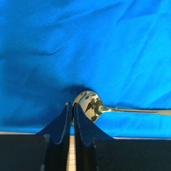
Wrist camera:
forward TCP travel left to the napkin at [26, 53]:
24 millimeters
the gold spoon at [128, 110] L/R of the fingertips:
Right
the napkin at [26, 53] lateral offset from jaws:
40 millimeters to the left
